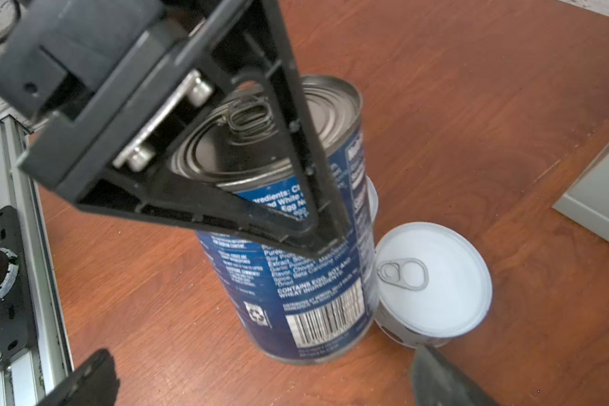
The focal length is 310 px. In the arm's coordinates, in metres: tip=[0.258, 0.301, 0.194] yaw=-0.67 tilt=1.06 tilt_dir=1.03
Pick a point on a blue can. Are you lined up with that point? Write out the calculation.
Blue can: pixel (270, 304)
Going straight down, the gripper lands at: (312, 387)
Gap right in the image ~ -0.002 m
Gap up in the image ~ 0.024 m
Image right, in the arm's axes = (cos(yaw), sin(yaw)) = (cos(-0.67), sin(-0.67)) = (0.784, -0.621)
Image up, in the arm's axes = (-sin(yaw), cos(yaw)) = (0.621, 0.784)
Move = gap right * image right + gap up * image up = -0.002 * (0.784, -0.621) + 0.024 * (0.621, 0.784) = (0.013, 0.020) m
New position = tip + move = (0.258, 0.301) + (0.013, 0.020) = (0.271, 0.321) m
Distance to move = sqrt(0.013**2 + 0.020**2) = 0.024 m
Lined up (within 0.02 m)? 0.024 >= 0.02, so no
